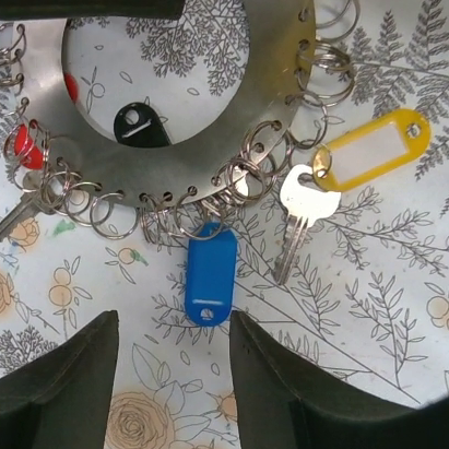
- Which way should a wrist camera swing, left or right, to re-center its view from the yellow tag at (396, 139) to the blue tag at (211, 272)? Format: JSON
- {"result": "left"}
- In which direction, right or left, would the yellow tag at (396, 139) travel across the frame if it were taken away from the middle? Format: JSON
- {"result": "right"}
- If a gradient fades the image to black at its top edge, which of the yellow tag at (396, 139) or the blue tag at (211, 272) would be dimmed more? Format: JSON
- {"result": "the yellow tag"}
